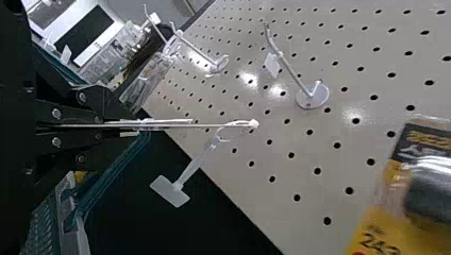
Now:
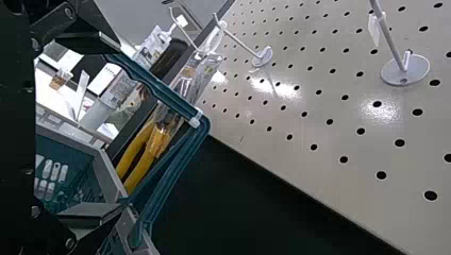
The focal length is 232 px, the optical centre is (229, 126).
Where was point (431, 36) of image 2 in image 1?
[338, 71]
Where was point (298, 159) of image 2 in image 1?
[221, 159]
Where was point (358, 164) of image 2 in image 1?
[260, 168]
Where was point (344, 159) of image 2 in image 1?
[251, 164]
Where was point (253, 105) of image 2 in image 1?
[201, 107]
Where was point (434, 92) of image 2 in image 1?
[325, 118]
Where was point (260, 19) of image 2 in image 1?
[226, 27]
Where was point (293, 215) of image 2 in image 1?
[209, 204]
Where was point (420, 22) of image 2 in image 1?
[335, 57]
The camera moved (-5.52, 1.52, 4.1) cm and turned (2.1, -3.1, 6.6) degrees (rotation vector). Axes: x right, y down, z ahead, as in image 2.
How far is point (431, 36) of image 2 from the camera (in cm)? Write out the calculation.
Match in image 1: (338, 71)
Lens distortion: small
Corrected for the turn = (338, 71) rotated by (-2.1, 3.1, -6.6) degrees = (346, 65)
Parallax in x = 346 - 431 = -85 px
Pixels from centre = 346 - 229 = 117 px
Depth = (focal length * move right - pixels from centre * move ahead) / parallax = (232 * (-5.52) - 117 * 4.1) / (-85) = (-1280.64 - 479.7) / (-85) = -1760.34 / (-85) = 20.7 cm
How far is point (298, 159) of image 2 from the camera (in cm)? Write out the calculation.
Match in image 1: (221, 159)
Lens distortion: small
Corrected for the turn = (221, 159) rotated by (-2.1, 3.1, -6.6) degrees = (238, 168)
Parallax in x = 238 - 298 = -60 px
Pixels from centre = 238 - 229 = 9 px
Depth = (focal length * move right - pixels from centre * move ahead) / parallax = (232 * (-5.52) - 9 * 4.1) / (-60) = (-1280.64 - 36.9) / (-60) = -1317.54 / (-60) = 22.0 cm
